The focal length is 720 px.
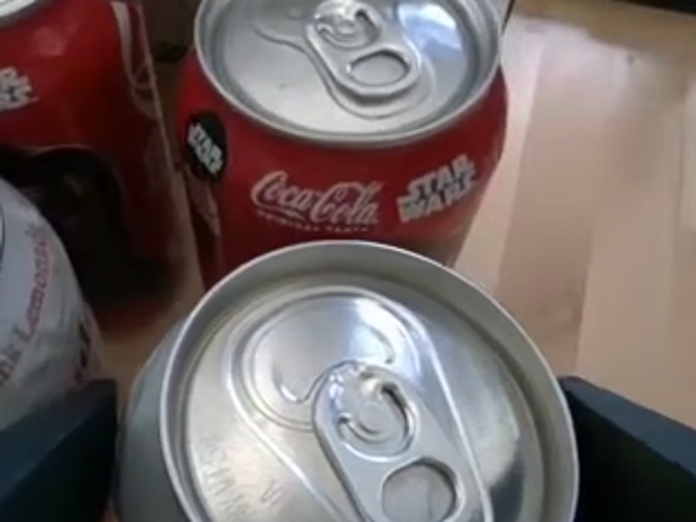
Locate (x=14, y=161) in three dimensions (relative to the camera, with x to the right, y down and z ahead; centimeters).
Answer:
(-6.9, -2.1, 14.2)

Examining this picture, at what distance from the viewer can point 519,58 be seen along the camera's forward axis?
0.512 m

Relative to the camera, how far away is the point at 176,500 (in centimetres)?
8.1

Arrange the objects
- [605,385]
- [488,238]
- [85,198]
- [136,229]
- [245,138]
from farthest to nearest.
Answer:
[488,238] → [605,385] → [136,229] → [85,198] → [245,138]

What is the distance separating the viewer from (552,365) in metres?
0.395

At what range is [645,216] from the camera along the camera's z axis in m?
0.451

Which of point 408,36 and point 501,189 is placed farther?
point 501,189

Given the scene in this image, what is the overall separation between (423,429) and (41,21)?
103 mm

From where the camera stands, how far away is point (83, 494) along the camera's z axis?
3.41 inches

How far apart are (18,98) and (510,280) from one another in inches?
12.90

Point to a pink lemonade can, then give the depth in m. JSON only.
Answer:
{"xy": [348, 440], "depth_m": 0.086}

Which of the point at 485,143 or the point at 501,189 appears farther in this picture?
the point at 501,189

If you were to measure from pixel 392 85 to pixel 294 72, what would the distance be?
1.6cm

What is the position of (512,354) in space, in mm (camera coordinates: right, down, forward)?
(21, 12, 97)

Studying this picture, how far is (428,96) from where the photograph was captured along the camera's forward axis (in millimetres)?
120

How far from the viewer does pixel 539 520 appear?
8.7 centimetres

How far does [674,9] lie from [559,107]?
135 mm

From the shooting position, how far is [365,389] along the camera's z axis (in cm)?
9.0
